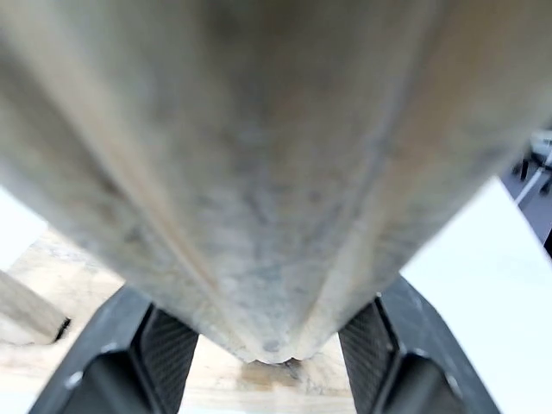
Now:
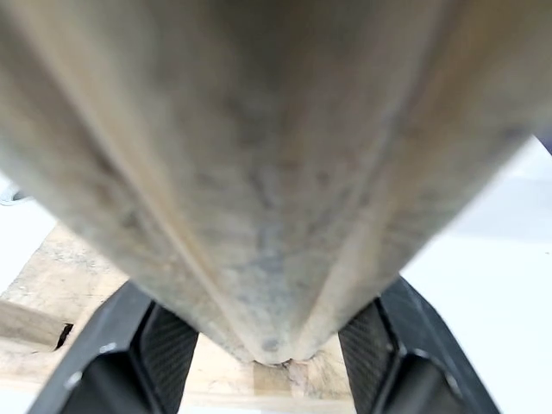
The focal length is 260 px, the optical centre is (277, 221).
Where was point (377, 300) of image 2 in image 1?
on the gripper
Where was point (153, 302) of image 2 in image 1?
on the gripper
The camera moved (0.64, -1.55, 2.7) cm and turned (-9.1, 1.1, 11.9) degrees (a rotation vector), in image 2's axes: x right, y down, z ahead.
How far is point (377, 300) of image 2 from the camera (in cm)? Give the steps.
Match in image 1: it moves with the camera, so can't triangulate
Estimated depth ≈ 6.2 cm
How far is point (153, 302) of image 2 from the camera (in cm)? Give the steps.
Match in image 1: it moves with the camera, so can't triangulate
Estimated depth ≈ 6.1 cm
